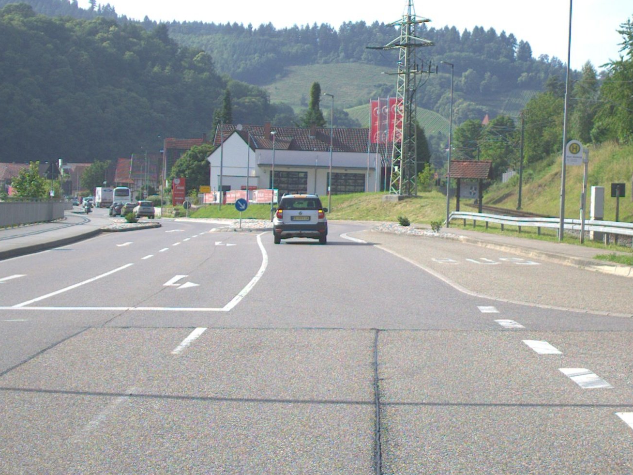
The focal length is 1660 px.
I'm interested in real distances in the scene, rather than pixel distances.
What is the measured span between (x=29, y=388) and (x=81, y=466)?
3.83 meters

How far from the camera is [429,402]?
12557 mm

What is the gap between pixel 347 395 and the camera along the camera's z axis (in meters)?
12.9

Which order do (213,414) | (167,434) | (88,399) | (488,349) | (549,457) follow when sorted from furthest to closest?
1. (488,349)
2. (88,399)
3. (213,414)
4. (167,434)
5. (549,457)

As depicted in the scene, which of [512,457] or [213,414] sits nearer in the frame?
[512,457]

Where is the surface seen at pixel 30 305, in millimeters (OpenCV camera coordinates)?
(-3866, 915, 22534)

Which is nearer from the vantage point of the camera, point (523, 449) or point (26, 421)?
point (523, 449)

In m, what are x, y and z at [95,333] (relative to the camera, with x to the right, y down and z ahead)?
(-2.40, 1.04, 18.12)

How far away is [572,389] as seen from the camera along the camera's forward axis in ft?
43.8

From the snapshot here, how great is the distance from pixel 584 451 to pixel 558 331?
8.84 meters

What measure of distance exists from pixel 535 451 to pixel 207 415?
2.54 m

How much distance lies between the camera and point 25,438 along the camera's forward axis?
10385mm

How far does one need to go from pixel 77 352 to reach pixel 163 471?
6.94 metres

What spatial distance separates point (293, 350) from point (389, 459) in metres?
6.64

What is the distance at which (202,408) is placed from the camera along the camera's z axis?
39.0 feet

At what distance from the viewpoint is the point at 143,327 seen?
739 inches

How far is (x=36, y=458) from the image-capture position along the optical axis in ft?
31.5

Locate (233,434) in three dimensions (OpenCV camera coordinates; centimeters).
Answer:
(-53, 126, 1071)

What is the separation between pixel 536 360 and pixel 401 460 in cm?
598

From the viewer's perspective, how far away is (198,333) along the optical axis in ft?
60.0

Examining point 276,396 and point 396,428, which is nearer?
point 396,428

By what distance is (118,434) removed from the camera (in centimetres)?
1059

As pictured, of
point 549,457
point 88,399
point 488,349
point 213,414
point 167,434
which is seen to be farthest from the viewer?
point 488,349
